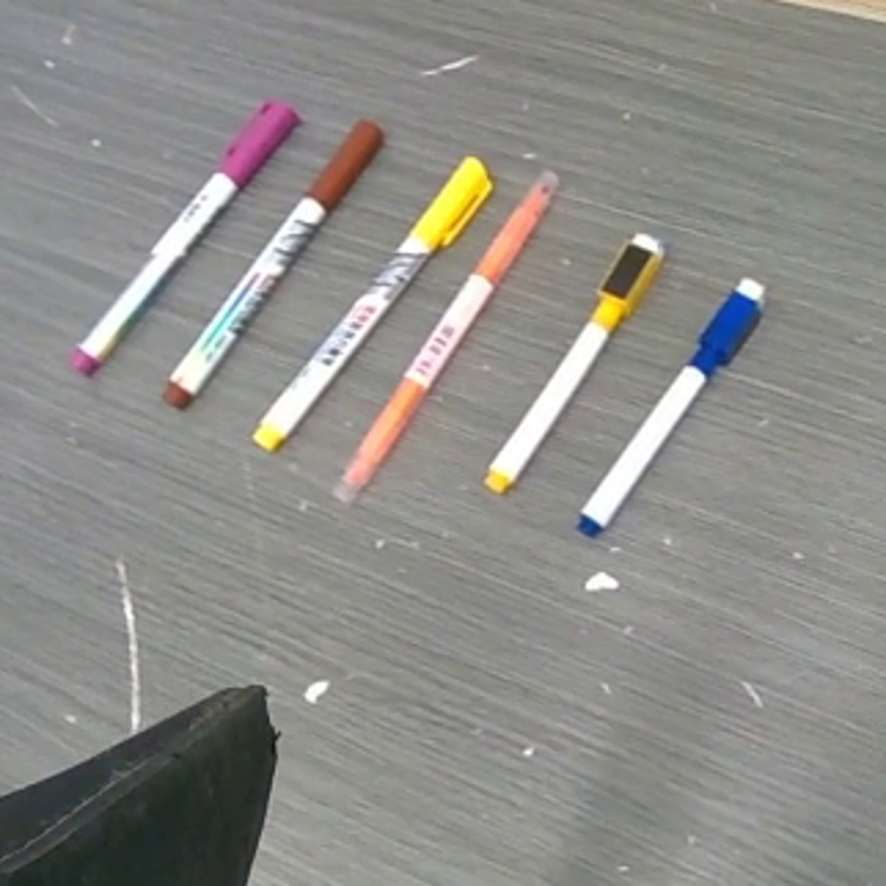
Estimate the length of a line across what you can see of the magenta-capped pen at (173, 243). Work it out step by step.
Physical size ~ 13.9 cm
Opposite edges: (75, 364), (287, 104)
Size in pixels = sqrt((287 - 75)**2 + (364 - 104)**2) = 335 px
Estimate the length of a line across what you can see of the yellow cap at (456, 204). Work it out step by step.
Physical size ~ 4.0 cm
Opposite edges: (426, 246), (485, 166)
Size in pixels = sqrt((485 - 426)**2 + (246 - 166)**2) = 99 px
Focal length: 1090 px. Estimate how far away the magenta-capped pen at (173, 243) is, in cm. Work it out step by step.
Depth = focal length * physical size / size in pixels = 1090 * 13.9 / 335 = 45.2 cm
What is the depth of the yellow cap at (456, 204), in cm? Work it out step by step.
Depth = focal length * physical size / size in pixels = 1090 * 4.0 / 99 = 44.0 cm
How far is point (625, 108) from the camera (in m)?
0.435
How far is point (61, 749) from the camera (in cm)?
38.5
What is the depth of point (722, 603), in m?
0.368
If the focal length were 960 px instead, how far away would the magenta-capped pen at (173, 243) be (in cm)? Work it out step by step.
Depth = focal length * physical size / size in pixels = 960 * 13.9 / 335 = 39.8 cm
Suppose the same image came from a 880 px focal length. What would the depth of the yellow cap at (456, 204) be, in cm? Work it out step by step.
Depth = focal length * physical size / size in pixels = 880 * 4.0 / 99 = 35.6 cm
